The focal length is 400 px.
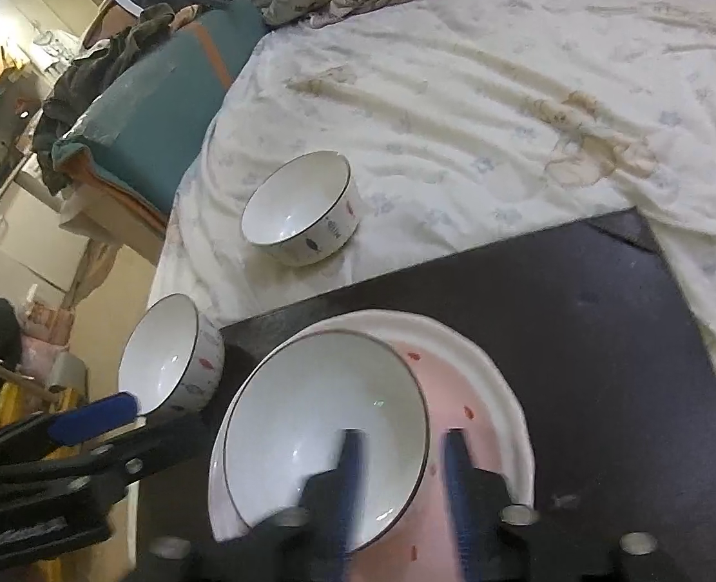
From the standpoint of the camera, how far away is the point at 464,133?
371 millimetres

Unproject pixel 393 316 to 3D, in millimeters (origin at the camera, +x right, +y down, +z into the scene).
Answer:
(21, 15, 237)

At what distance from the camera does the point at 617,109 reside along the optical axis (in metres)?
0.28

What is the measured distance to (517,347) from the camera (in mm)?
238

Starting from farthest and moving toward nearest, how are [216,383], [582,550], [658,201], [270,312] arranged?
[270,312], [216,383], [658,201], [582,550]

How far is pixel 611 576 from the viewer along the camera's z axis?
0.163 feet

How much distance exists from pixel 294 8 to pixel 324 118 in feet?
2.54

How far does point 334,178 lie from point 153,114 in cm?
40.6

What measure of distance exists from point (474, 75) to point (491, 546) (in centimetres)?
48.2

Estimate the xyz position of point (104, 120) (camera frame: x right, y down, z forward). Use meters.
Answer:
(-0.364, -0.253, 0.445)

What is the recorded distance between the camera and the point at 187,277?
44.9cm

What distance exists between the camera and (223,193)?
1.658 ft

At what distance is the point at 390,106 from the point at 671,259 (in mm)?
352

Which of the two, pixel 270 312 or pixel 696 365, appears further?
pixel 270 312

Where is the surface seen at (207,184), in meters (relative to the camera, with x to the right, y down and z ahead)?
(-0.213, -0.155, 0.522)

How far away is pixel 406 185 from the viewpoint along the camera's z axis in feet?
1.21

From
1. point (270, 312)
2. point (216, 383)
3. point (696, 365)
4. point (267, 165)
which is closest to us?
point (696, 365)

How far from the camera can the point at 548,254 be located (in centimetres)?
26.3

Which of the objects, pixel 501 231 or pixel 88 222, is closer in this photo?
pixel 501 231

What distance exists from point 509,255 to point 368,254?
0.12 metres

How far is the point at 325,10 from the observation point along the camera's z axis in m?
0.91

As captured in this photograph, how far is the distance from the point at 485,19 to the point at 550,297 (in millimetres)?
517

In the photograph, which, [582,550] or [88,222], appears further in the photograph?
[88,222]
